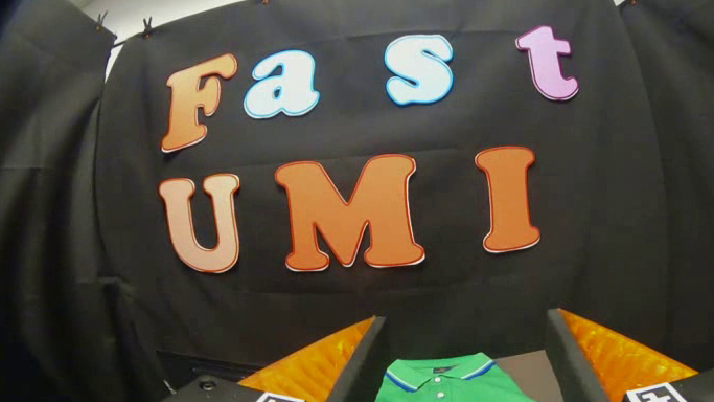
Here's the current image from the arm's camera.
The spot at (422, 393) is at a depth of 38.8 cm.
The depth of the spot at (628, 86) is 79.4 cm.
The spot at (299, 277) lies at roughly 92.7 cm from the camera.
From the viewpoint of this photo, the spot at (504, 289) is 83.5 cm away.
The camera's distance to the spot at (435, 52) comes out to 91.2 cm.
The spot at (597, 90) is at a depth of 82.2 cm.
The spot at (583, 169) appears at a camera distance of 81.4 cm.
